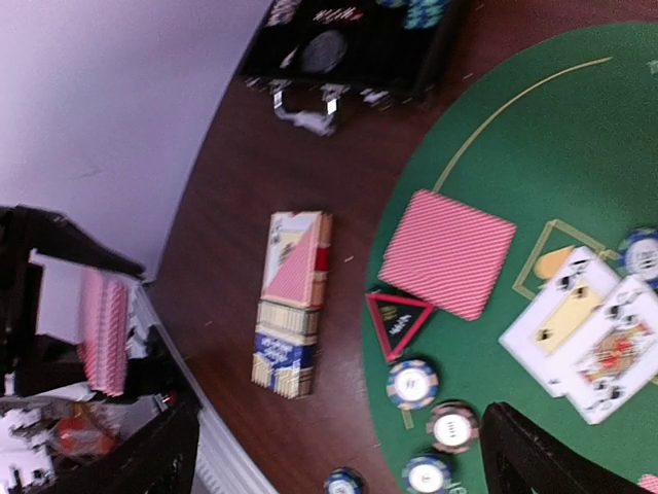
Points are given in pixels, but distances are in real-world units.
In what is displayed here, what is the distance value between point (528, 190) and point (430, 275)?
10.0cm

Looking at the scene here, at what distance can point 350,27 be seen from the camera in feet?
1.14

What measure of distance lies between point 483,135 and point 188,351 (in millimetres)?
481

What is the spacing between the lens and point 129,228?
1.863ft

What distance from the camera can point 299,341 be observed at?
12.64 inches

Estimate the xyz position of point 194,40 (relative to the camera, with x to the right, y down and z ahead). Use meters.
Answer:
(-0.230, -0.336, 0.476)

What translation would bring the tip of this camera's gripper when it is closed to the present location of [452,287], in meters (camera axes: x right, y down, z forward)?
(0.086, -0.023, 0.156)

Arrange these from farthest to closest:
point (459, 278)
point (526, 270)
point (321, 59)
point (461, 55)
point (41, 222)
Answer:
point (321, 59) → point (461, 55) → point (459, 278) → point (526, 270) → point (41, 222)

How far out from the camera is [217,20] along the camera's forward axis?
1.574ft

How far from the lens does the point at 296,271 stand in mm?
334

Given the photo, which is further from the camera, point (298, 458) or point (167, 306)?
point (167, 306)

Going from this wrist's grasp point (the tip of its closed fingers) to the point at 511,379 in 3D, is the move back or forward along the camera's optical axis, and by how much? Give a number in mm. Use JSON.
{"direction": "forward", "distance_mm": 125}

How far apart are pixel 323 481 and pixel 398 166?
0.32m

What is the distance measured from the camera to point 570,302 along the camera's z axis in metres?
0.20

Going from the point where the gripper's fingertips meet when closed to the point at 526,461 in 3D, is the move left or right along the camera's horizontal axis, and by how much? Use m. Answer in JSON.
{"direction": "right", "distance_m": 0.045}

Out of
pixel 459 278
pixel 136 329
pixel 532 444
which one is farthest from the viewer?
pixel 136 329

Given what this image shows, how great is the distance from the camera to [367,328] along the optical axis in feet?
0.98

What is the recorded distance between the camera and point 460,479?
22.3 cm

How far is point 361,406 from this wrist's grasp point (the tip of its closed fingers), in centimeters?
22.2

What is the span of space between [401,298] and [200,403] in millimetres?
359

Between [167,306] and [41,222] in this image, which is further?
[167,306]

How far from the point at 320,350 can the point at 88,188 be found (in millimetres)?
474

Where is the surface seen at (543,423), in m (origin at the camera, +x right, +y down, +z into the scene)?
(0.149, 0.127, 0.195)

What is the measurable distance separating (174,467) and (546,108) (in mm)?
305

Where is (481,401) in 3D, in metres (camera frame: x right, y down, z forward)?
(0.110, 0.117, 0.227)

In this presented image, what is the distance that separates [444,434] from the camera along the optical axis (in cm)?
23.3

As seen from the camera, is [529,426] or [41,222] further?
[41,222]
